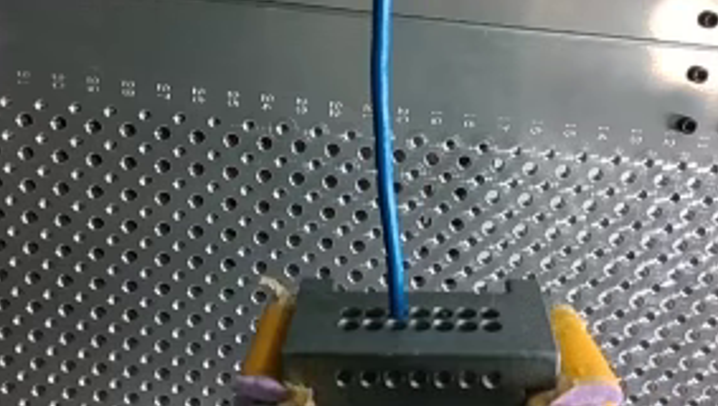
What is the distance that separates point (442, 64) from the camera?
43.9cm

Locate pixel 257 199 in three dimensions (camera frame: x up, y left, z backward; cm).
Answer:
(0.2, 6.2, -47.0)

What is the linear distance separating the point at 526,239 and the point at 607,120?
87 millimetres

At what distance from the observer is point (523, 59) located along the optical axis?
0.435 meters

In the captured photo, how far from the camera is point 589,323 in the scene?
481mm

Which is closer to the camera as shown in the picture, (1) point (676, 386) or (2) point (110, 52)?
(2) point (110, 52)

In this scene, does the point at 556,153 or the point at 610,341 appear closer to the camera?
the point at 556,153

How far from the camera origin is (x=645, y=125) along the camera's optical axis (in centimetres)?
44.2

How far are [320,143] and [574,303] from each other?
18.9 centimetres

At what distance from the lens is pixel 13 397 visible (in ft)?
1.705

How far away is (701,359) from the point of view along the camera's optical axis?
48.5 centimetres

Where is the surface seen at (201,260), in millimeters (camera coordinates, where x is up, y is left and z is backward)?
(-36, 99, -488)

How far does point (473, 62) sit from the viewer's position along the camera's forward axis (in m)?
0.437

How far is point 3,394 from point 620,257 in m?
0.410

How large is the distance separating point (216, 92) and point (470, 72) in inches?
5.82

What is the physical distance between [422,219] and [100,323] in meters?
0.217

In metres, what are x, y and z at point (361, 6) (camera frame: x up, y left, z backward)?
(0.110, -0.002, -0.431)

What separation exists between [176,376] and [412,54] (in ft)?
0.852

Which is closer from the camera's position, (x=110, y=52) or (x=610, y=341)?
(x=110, y=52)

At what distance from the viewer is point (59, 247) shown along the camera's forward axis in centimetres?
48.7

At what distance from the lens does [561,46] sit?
43.2 cm
